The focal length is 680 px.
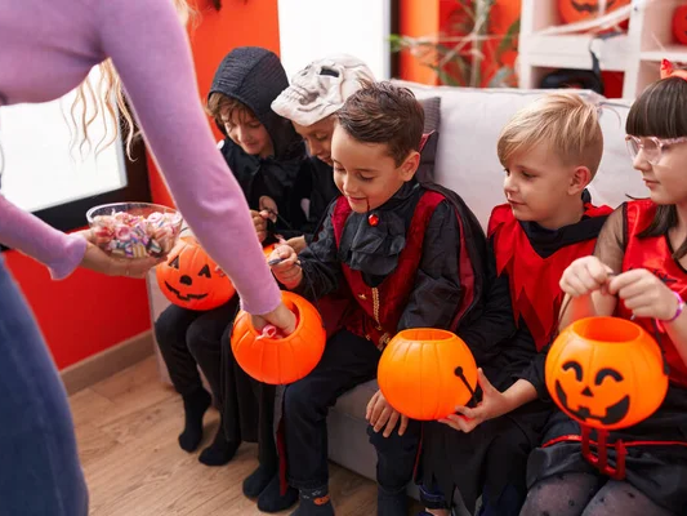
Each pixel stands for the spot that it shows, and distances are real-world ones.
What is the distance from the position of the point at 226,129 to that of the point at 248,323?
0.90 meters

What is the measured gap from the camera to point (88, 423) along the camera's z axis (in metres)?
2.54

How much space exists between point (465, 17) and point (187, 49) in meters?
3.26

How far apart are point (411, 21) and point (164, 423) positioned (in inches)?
104

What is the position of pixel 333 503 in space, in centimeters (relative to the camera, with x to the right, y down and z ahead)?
(-3, 74, 207)

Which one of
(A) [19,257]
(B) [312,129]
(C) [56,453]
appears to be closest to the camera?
(C) [56,453]

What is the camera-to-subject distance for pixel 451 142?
2.24 m

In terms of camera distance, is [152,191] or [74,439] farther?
[152,191]

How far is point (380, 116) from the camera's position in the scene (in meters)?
1.69

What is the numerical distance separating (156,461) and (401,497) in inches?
35.7

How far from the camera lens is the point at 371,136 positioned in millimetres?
1682

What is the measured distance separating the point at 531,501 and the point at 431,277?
1.91 feet

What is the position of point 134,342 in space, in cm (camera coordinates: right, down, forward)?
(-89, 36, 294)

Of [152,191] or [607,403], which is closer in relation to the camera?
[607,403]

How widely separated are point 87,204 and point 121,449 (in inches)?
37.3

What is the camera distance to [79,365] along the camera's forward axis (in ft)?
9.05

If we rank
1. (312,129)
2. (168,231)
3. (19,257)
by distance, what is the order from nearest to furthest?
(168,231), (312,129), (19,257)

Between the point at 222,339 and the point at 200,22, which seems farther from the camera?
the point at 200,22

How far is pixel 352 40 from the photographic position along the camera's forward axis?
387cm

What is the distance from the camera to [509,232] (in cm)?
172

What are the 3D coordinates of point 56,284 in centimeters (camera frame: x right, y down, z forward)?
(-109, 10, 263)

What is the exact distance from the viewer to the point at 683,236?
1.41 meters

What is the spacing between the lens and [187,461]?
2.30m
